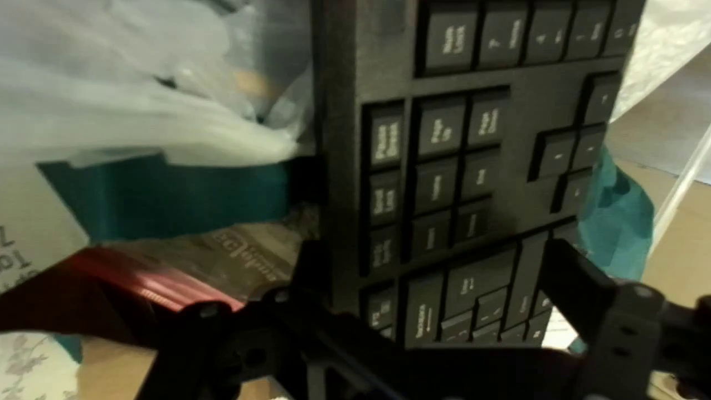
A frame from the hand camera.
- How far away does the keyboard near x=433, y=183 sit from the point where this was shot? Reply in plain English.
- It's roughly 5.3 inches from the lens.
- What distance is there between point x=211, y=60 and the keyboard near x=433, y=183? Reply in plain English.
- About 3.0 inches, straight-line.
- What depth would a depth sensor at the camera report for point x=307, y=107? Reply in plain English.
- That's 4.7 inches.
